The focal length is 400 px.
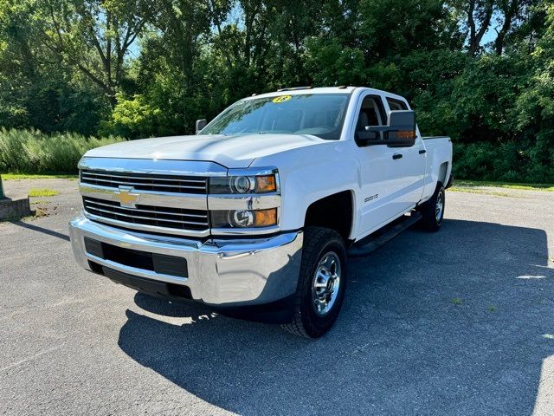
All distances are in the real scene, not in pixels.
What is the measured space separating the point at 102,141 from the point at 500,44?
20.2 metres

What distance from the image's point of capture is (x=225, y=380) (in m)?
2.66

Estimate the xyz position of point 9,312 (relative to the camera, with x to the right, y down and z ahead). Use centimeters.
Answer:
(-247, 96, 368)

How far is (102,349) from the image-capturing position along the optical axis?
3.05 meters

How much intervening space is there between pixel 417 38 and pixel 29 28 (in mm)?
26029

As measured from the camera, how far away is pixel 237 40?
25.1 meters

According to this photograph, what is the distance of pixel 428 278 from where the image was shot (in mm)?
4473

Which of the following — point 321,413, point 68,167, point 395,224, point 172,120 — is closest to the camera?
point 321,413

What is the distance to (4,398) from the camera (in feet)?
8.21

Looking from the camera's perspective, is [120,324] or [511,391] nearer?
[511,391]

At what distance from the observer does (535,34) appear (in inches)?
728

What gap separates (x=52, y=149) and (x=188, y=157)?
16264 mm

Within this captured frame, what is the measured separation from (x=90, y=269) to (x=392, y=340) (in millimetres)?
2496

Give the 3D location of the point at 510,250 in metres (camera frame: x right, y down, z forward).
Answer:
(3.22, 0.59, 5.51)

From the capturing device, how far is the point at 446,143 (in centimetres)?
678

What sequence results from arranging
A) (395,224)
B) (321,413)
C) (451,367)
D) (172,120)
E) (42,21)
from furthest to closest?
(42,21) → (172,120) → (395,224) → (451,367) → (321,413)

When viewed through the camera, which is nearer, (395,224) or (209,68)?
(395,224)

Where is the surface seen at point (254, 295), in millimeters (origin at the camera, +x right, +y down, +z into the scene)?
(-150, 569, 2611)

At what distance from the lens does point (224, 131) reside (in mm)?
4285

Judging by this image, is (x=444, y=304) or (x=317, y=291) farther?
(x=444, y=304)

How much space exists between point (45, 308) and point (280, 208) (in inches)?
103

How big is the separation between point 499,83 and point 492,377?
52.1 ft

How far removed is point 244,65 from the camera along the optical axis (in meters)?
23.5
